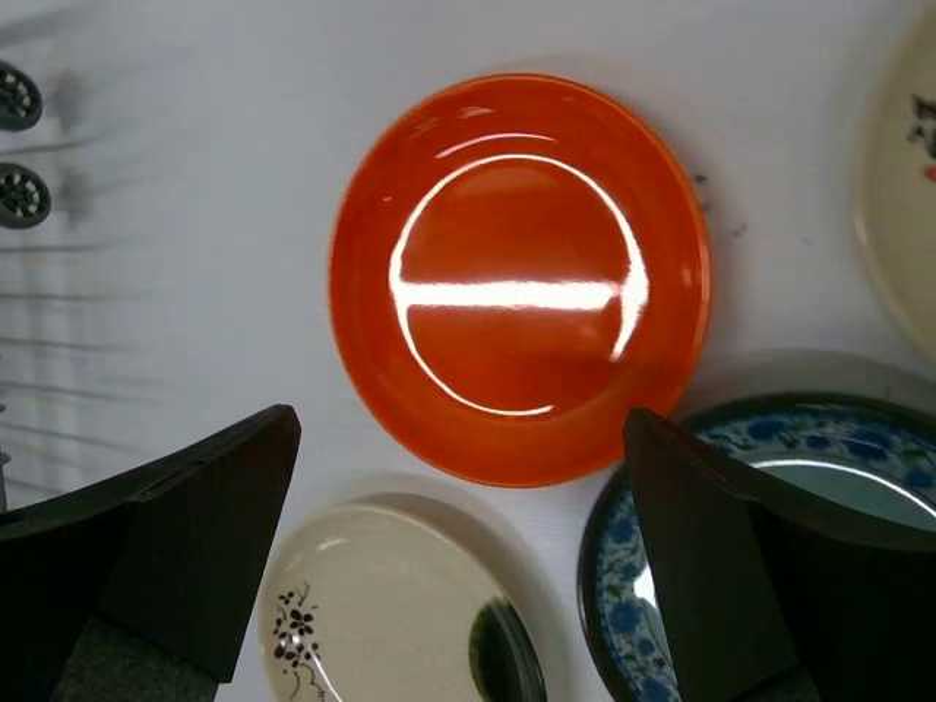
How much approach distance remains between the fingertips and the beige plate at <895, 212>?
~58 millimeters.
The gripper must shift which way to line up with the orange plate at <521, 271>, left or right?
Right.
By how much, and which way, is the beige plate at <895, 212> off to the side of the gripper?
Right: 128 millimeters.
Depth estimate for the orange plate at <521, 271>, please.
~220 millimeters.
